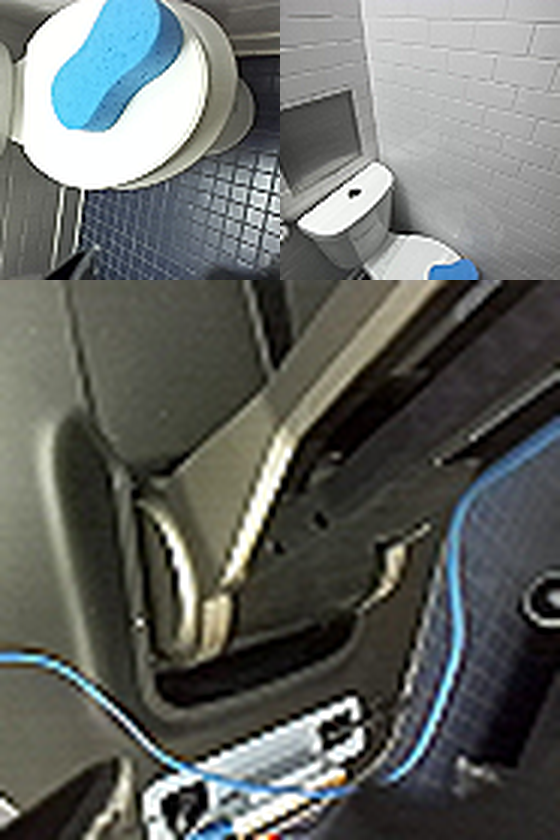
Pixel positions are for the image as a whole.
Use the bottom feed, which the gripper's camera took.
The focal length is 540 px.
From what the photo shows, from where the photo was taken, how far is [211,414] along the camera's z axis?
0.44 m

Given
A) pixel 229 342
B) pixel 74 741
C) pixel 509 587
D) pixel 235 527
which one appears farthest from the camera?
pixel 509 587

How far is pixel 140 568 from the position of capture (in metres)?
0.34

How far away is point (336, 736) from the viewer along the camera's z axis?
489mm

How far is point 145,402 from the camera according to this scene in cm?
40.6

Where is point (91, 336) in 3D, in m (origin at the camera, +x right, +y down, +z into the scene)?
(-0.140, -0.168, 0.387)

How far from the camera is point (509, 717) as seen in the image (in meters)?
1.35

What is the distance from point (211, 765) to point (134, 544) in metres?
0.19

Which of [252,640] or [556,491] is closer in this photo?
[252,640]

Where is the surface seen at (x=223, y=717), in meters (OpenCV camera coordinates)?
(-0.045, 0.124, 0.415)

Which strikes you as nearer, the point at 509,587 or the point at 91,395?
the point at 91,395

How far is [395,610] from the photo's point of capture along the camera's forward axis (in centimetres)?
52.5

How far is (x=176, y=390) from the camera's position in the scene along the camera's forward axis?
0.42 m

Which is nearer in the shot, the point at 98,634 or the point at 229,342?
the point at 98,634

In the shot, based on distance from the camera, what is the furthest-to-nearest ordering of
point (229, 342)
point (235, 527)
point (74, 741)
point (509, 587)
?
point (509, 587)
point (229, 342)
point (74, 741)
point (235, 527)

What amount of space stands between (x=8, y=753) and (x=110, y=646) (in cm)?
9.4

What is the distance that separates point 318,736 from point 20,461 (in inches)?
13.09

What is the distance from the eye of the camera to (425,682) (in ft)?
3.49

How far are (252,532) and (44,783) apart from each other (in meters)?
0.22

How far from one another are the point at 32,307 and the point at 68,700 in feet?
0.86

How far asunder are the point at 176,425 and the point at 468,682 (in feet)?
3.34

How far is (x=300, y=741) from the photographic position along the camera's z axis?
0.46 m

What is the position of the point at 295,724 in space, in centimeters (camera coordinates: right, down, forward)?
(1.2, 14.0, 46.0)
